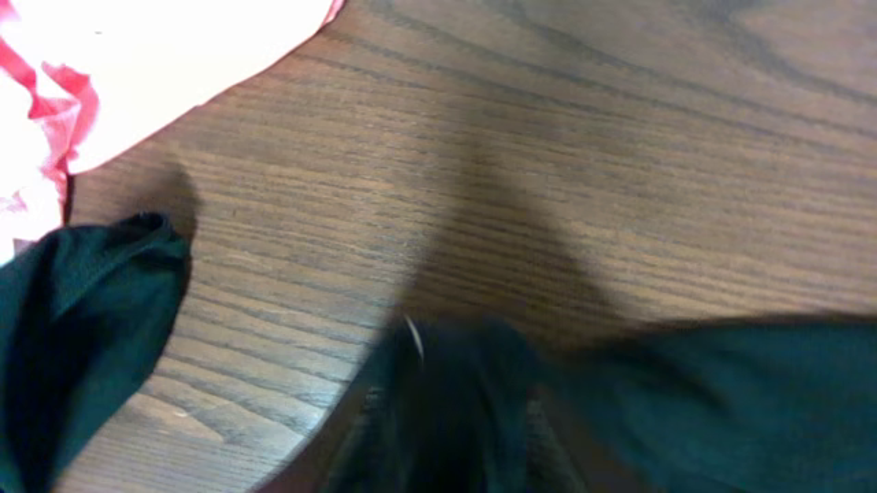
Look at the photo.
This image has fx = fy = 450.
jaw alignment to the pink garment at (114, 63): left 16.2 cm, then up 5.8 cm
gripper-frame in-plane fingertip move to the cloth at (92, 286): left 14.1 cm, then down 2.1 cm
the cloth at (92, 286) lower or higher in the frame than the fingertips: higher
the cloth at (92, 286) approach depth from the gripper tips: 8.3 cm
